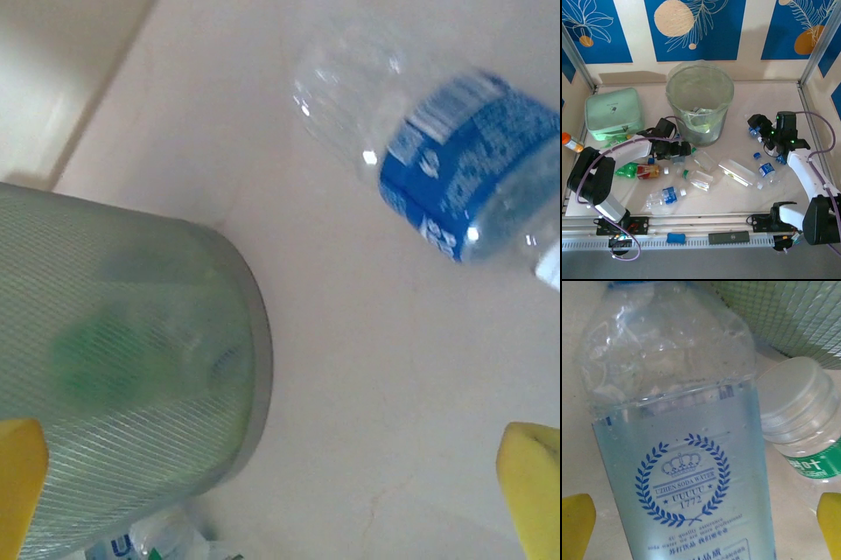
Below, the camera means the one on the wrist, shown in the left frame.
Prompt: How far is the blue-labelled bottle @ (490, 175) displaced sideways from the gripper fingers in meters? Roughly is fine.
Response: 0.07 meters right

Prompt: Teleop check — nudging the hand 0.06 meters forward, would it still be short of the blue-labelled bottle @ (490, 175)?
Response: yes

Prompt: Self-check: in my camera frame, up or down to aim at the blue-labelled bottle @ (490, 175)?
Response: up

